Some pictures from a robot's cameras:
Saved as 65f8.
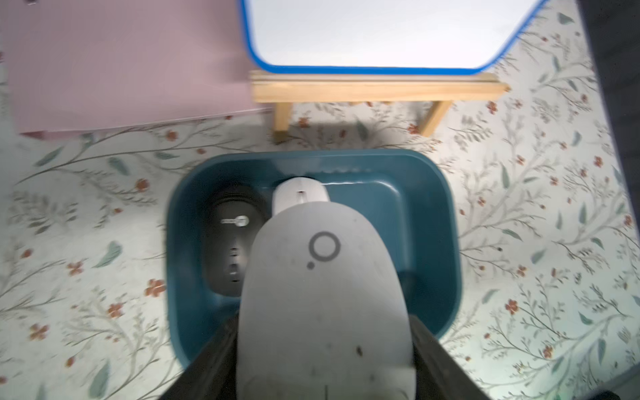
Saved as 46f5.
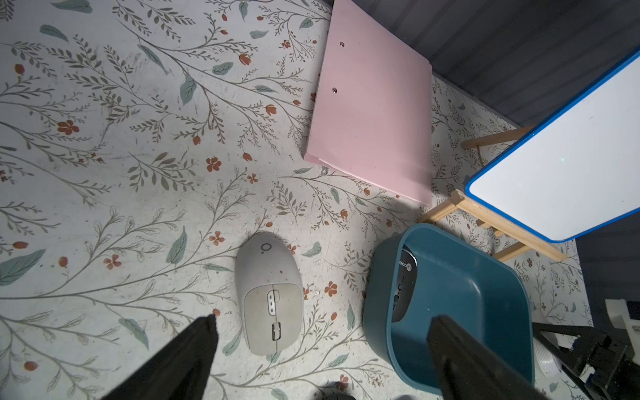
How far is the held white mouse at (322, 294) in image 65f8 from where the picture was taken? About 7 cm from the camera.
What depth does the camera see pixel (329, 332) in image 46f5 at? Depth: 27 cm.
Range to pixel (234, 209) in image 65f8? It's roughly 20 cm from the lens.
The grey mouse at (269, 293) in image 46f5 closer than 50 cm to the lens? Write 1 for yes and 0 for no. 1
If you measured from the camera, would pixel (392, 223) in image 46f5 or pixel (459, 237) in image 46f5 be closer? Pretty sure it's pixel (392, 223) in image 46f5.
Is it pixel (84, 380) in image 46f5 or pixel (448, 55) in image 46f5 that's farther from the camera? I think pixel (448, 55) in image 46f5.
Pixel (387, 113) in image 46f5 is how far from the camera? It's about 38 cm away.
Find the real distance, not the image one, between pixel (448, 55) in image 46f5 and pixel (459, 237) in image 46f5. It's about 36 cm.
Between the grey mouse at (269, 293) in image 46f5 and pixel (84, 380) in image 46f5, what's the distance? Estimated: 15 cm.
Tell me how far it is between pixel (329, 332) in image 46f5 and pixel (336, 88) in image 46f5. That's roughly 31 cm.
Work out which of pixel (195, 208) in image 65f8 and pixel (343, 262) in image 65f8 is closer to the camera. Pixel (343, 262) in image 65f8, by the look of it.
